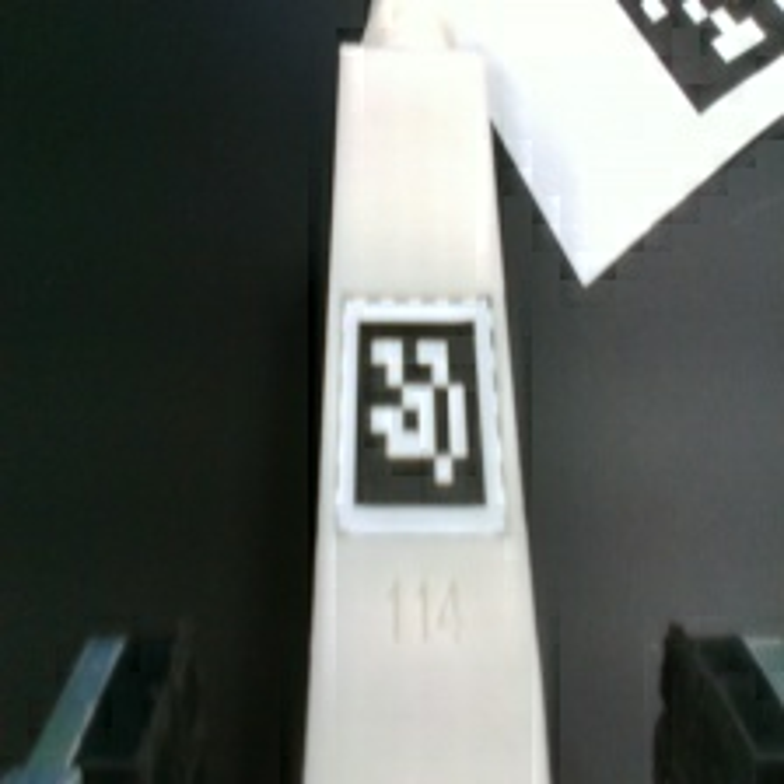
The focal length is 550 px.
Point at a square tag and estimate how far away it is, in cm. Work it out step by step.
Location: (418, 446)
Endpoints: (341, 418), (495, 418)
Size in pixels = 495 - 341 = 154 px
Physical size ≈ 2.4 cm
Depth = focal length · physical size / size in pixels = 550 · 2.4 / 154 = 8.6 cm
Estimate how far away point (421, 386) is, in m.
0.089
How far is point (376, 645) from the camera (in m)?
0.075
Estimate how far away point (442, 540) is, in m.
0.080
